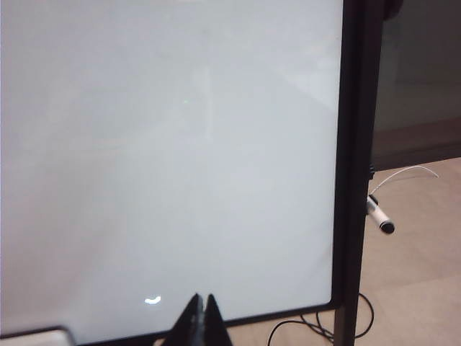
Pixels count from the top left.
To point right at the black post, the image-frame shift for the gripper is up.
Measured at the fingertips, my distance to the whiteboard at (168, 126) is 292 mm.
The left/right displacement of the black post relative to the tool tip is 130 mm right.
Looking down the gripper's axis, the fingertips are behind the black post by 301 mm.
